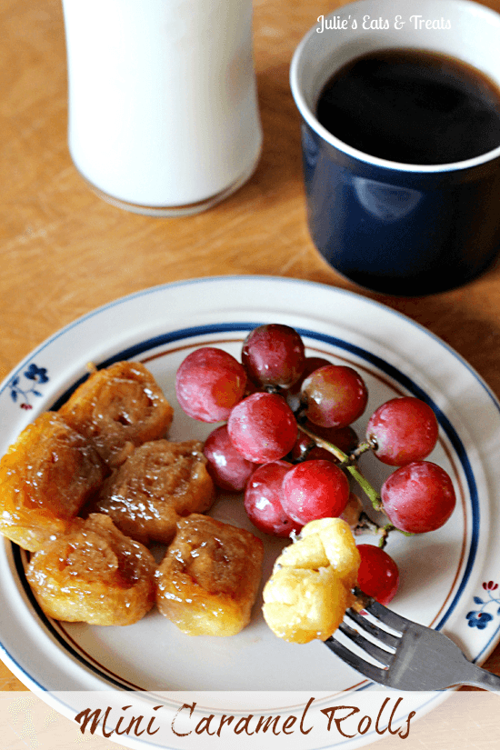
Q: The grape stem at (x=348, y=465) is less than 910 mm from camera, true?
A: Yes.
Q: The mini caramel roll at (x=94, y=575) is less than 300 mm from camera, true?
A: No.
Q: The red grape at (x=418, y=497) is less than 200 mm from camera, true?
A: No.
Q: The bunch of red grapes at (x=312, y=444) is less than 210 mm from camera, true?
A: No.
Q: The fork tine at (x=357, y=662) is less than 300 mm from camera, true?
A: No.
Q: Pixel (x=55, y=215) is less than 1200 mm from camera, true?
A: Yes.
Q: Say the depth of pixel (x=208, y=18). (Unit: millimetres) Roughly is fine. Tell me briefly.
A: 497 mm from the camera.
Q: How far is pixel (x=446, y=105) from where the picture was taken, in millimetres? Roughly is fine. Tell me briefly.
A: About 526 mm from the camera.
